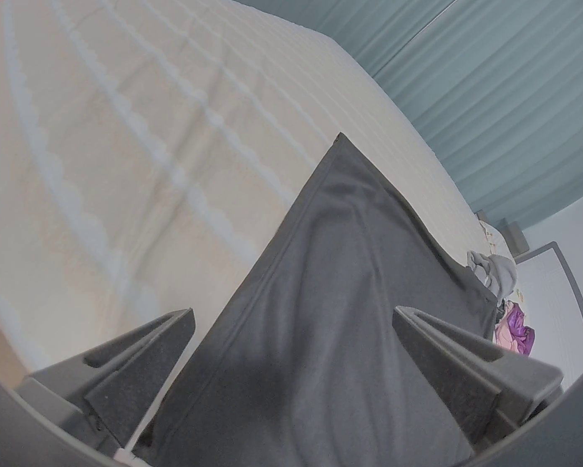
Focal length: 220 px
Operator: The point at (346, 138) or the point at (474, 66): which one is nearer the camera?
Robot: The point at (346, 138)
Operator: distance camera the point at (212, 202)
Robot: 166 millimetres
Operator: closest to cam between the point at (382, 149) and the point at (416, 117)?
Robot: The point at (382, 149)
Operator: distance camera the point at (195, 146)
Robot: 172 millimetres
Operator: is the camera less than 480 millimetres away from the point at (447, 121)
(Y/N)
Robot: N
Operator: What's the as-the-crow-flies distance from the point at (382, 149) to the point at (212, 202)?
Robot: 429 millimetres
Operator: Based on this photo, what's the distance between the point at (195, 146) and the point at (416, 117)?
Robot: 1577 millimetres
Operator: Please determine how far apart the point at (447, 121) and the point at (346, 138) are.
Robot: 1373 millimetres
